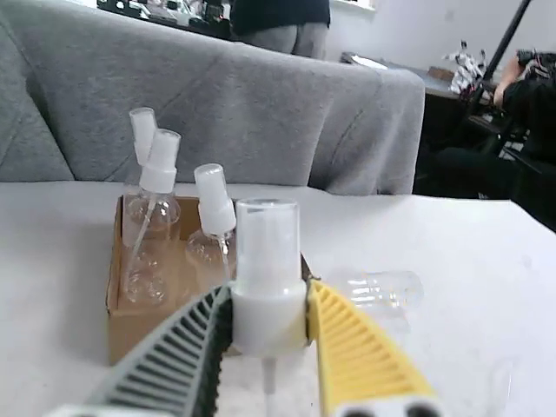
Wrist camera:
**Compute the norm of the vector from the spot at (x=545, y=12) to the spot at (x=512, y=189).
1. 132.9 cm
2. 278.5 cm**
1.

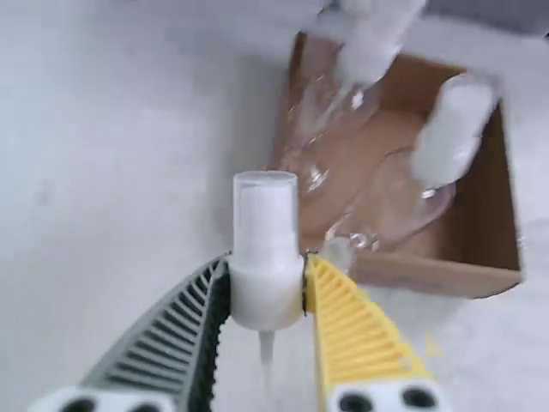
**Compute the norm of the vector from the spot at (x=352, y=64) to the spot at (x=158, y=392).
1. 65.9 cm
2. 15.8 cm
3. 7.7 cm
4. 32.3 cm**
2.

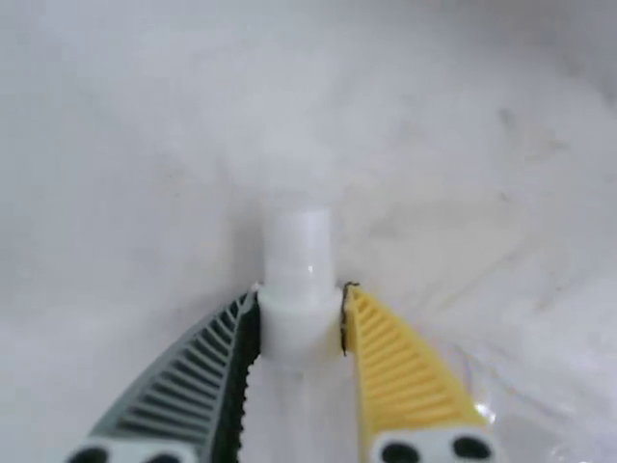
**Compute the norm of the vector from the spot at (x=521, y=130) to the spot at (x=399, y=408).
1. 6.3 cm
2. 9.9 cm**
2.

